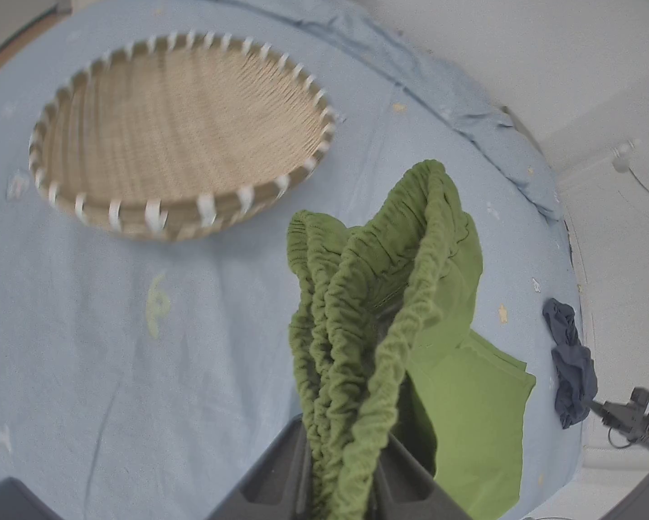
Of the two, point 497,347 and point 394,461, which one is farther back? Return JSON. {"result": "point 497,347"}
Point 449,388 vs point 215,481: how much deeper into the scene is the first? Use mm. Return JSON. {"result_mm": 90}
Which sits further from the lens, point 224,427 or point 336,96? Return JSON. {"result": "point 336,96"}
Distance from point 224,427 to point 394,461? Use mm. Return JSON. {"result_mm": 169}
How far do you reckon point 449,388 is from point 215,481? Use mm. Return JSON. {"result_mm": 261}
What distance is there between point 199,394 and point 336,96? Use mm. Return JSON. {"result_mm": 459}
